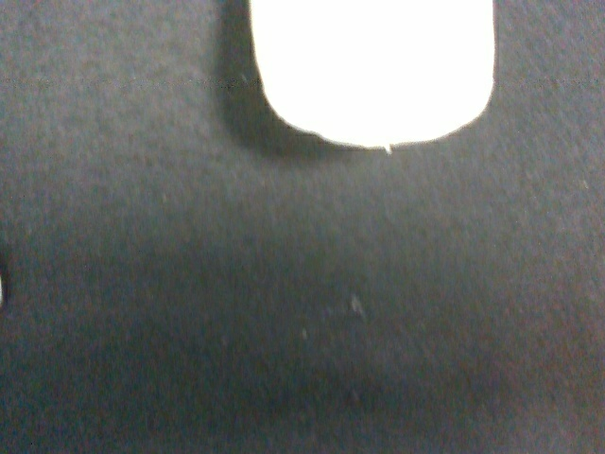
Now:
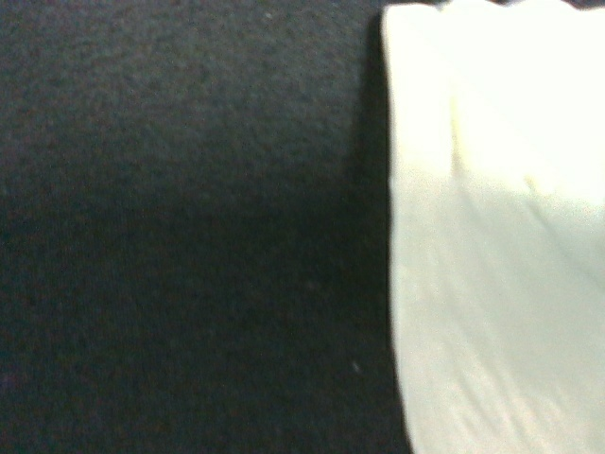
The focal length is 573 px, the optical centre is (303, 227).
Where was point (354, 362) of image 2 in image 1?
[244, 81]
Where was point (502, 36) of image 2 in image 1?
out of view
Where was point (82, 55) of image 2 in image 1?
out of view
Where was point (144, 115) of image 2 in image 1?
out of view
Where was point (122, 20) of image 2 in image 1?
out of view
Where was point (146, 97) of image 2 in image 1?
out of view
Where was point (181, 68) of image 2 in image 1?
out of view
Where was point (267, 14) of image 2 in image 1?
out of view
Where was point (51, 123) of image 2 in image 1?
out of view
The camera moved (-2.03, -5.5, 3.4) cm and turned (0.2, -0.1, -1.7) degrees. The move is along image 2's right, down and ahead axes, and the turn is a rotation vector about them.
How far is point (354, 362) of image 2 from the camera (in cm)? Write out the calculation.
Match in image 1: (244, 81)
Lens distortion: small
With the camera's turn undone = (244, 81) rotated by (-0.2, 0.1, 1.7) degrees = (249, 81)
Disparity in y = 81 − 362 = -281 px
Pixels from centre = 81 − 227 = -146 px
Depth = (focal length × move down − pixels from centre × move ahead) / disparity = (573 × (-5.5) − (-146) × 3.4) / (-281) = (-3151.5 − (-496.4)) / (-281) = -2655.1 / (-281) = 9.4 cm
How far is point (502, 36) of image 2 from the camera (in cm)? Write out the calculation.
Match in image 1: out of view, so can't triangulate
Estimated depth ≈ 9.2 cm
